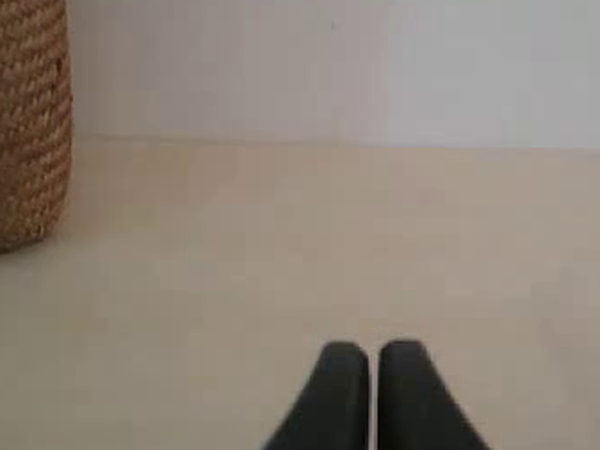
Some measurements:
Query: What distance is point 513,93 from the camera at?
A) 30 centimeters B) 14 centimeters C) 66 centimeters D) 6 centimeters
Result: C)
Query: please estimate depth for point 561,141
A) 68 centimeters B) 35 centimeters
Result: A)
Query: What's the z-distance of point 506,29 from the camera?
A) 44 centimeters B) 63 centimeters C) 90 centimeters
Result: B)
Query: Find the depth of point 526,146.
A) 39 centimeters B) 22 centimeters C) 13 centimeters D) 68 centimeters
Result: D)
Query: Distance of point 127,77 from the lens?
A) 68 centimeters B) 39 centimeters C) 210 centimeters D) 119 centimeters
Result: A)
Query: delta depth point 367,189 vs point 478,390?
A) 9 centimeters B) 19 centimeters
Result: B)
